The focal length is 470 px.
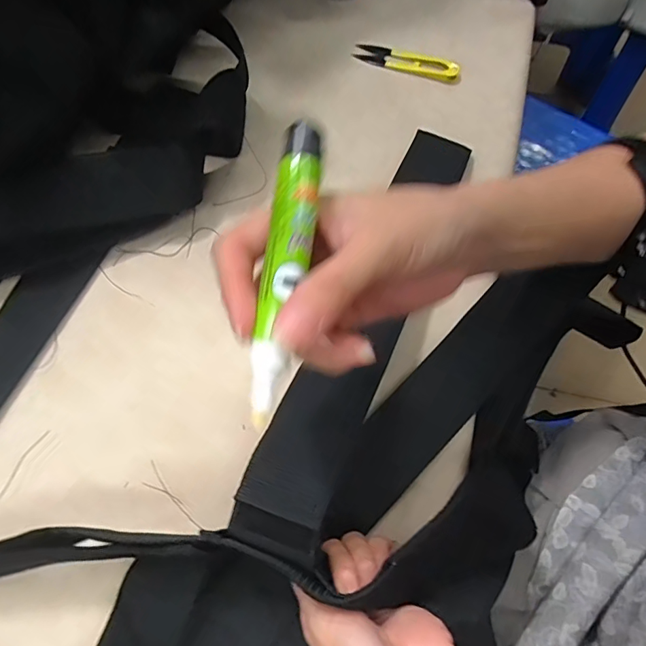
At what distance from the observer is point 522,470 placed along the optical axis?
33.3 centimetres

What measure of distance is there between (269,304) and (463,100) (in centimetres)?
37.1

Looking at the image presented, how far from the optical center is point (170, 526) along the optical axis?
1.098ft

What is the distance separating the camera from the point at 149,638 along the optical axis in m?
0.302

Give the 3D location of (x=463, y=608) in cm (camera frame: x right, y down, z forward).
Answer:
(8.4, 17.1, 28.4)

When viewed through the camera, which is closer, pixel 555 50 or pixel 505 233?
pixel 505 233

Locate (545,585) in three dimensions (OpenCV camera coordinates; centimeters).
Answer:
(17.5, 20.6, 37.1)

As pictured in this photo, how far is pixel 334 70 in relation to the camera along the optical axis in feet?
1.489

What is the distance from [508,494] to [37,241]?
40.9 centimetres

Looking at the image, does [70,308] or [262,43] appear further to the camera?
[262,43]

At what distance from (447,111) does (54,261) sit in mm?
373

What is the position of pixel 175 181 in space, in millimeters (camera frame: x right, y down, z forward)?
(-117, -112, 375)

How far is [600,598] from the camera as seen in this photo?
0.339 m

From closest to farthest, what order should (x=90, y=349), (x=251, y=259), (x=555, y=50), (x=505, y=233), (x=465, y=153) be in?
(x=251, y=259) < (x=505, y=233) < (x=90, y=349) < (x=465, y=153) < (x=555, y=50)

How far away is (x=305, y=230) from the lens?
0.583 feet

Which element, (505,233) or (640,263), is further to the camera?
(640,263)

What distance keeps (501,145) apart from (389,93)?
11.6 cm

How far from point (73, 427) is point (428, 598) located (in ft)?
0.914

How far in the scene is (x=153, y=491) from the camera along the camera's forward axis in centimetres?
34.4

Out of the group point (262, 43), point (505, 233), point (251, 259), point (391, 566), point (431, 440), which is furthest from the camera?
point (262, 43)

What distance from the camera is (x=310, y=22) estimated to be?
463 mm

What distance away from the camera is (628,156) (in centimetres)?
26.7

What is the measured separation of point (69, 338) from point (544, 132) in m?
0.803
